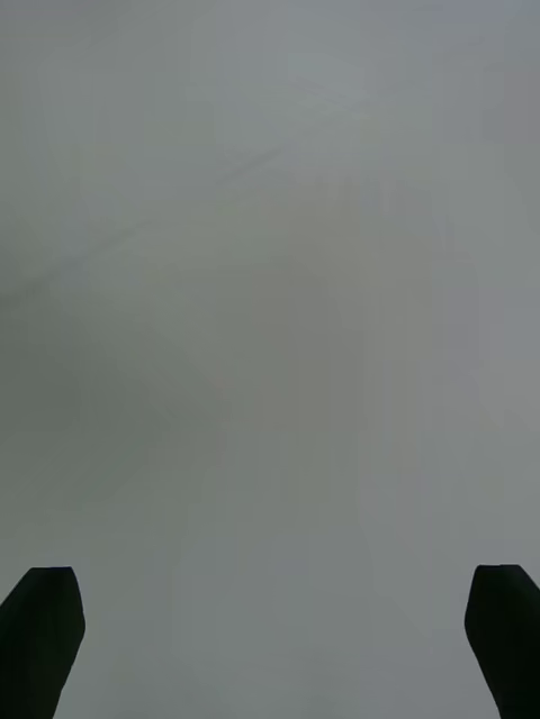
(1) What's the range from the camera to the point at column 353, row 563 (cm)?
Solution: Approximately 24.7 cm.
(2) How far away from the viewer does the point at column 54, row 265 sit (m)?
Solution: Approximately 0.286 m.
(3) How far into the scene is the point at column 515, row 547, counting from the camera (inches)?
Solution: Approximately 9.5 in.
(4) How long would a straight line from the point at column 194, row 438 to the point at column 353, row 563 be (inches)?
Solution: Approximately 4.5 in.
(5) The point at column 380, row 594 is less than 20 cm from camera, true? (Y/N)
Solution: N.
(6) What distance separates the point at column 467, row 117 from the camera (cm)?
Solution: Approximately 27.4 cm.
